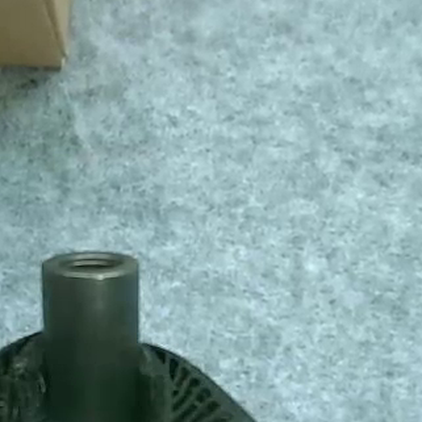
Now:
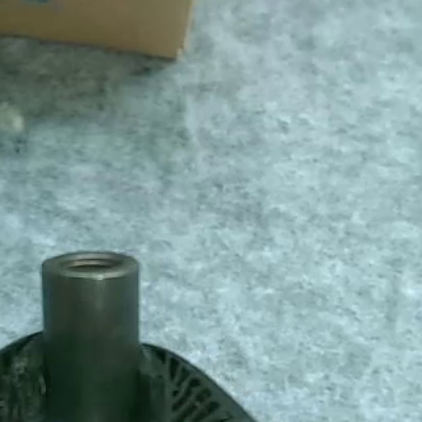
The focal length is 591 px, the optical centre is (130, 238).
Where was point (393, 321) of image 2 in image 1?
[300, 297]
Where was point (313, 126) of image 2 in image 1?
[201, 117]
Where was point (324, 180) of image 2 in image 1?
[217, 169]
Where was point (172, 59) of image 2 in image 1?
[57, 68]
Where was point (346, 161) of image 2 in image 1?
[237, 146]
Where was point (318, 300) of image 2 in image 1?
[225, 287]
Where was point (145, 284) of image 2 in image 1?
hidden
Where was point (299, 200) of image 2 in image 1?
[196, 191]
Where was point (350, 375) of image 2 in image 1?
[264, 356]
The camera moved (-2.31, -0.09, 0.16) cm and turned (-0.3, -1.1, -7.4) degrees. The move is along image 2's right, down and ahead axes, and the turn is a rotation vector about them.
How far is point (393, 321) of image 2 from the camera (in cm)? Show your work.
In image 1: (300, 297)
Lens distortion: small
Corrected for the turn = (300, 297) rotated by (0.3, 1.1, 7.4) degrees = (303, 316)
Shift in x = 303 - 393 = -90 px
Pixels from centre = 303 - 130 = 173 px
Depth = (focal length * move right - pixels from centre * move ahead) / shift = (591 * (-2.31) - 173 * 0.16) / (-90) = (-1365.21 - 27.68) / (-90) = -1392.89 / (-90) = 15.5 cm
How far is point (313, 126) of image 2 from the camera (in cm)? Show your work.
In image 1: (201, 117)
Lens distortion: small
Corrected for the turn = (201, 117) rotated by (0.3, 1.1, 7.4) degrees = (228, 124)
Shift in x = 228 - 313 = -85 px
Pixels from centre = 228 - 130 = 98 px
Depth = (focal length * move right - pixels from centre * move ahead) / shift = (591 * (-2.31) - 98 * 0.16) / (-85) = (-1365.21 - 15.68) / (-85) = -1380.89 / (-85) = 16.2 cm
